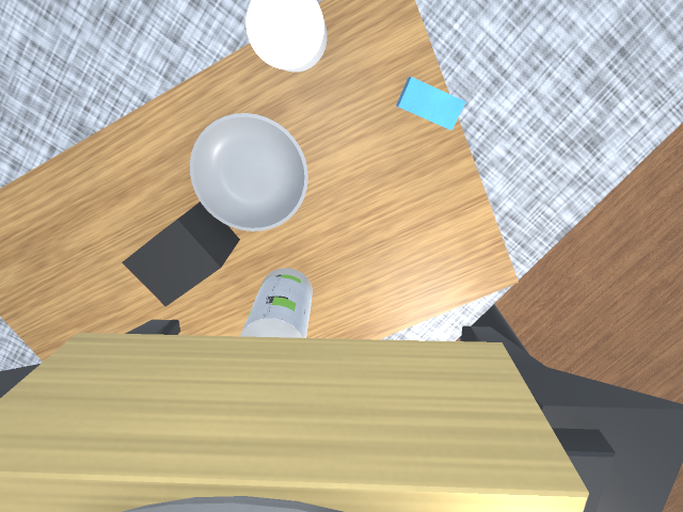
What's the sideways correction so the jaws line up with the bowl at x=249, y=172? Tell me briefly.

Looks like 8.4 centimetres to the left.

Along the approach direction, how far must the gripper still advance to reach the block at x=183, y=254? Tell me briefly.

Looks like 19.2 centimetres.

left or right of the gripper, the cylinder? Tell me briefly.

Easy: left.

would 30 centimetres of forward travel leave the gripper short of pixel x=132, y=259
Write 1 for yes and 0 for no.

0

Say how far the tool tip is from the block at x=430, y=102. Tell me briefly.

25.9 centimetres, roughly.

